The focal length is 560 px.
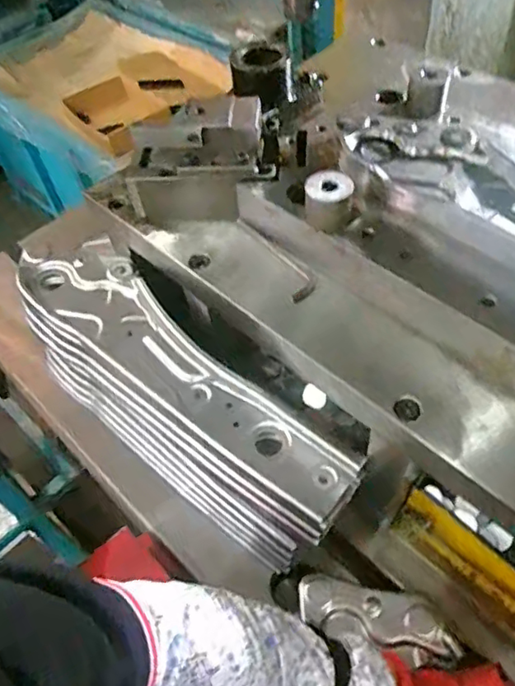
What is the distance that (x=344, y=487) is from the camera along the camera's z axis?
1.620 ft

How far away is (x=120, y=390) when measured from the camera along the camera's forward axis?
600 millimetres

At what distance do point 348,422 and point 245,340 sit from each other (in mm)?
158

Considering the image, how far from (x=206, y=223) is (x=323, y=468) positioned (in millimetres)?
279

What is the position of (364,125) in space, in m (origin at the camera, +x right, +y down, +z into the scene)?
(0.105, -0.213, 0.550)

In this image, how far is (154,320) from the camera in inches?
24.03

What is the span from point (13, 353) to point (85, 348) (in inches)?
13.22

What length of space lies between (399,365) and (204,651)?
267 millimetres

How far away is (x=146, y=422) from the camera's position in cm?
60.9

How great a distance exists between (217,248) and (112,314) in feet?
0.458

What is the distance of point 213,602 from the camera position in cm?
37.5

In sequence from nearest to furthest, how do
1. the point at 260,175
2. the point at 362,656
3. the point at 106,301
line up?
the point at 362,656 → the point at 260,175 → the point at 106,301

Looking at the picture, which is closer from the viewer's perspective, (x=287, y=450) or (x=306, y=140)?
(x=287, y=450)

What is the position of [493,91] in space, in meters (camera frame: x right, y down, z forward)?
(0.291, -0.310, 0.691)

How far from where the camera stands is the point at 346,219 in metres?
0.491

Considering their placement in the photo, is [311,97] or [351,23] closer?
[311,97]

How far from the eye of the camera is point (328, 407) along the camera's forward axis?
24.73 inches

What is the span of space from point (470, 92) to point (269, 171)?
0.326m

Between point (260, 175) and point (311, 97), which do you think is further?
point (311, 97)

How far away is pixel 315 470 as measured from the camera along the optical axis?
0.509 meters

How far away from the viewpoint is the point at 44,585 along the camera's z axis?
293 mm

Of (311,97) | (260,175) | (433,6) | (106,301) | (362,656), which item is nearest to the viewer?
(362,656)

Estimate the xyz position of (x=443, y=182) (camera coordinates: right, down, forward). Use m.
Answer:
(0.164, -0.141, 0.493)
